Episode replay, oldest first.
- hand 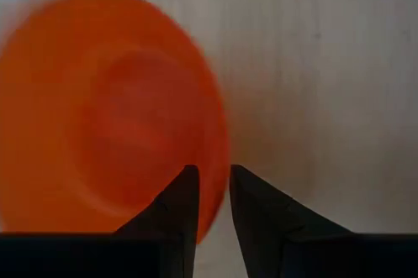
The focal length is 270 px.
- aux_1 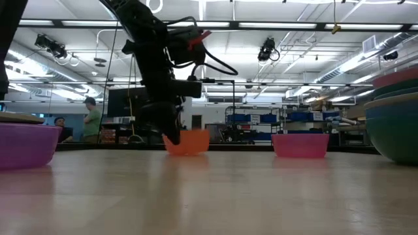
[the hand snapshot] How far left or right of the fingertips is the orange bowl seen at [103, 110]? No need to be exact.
6 cm to the left
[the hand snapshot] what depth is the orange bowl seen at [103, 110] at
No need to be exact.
15 cm
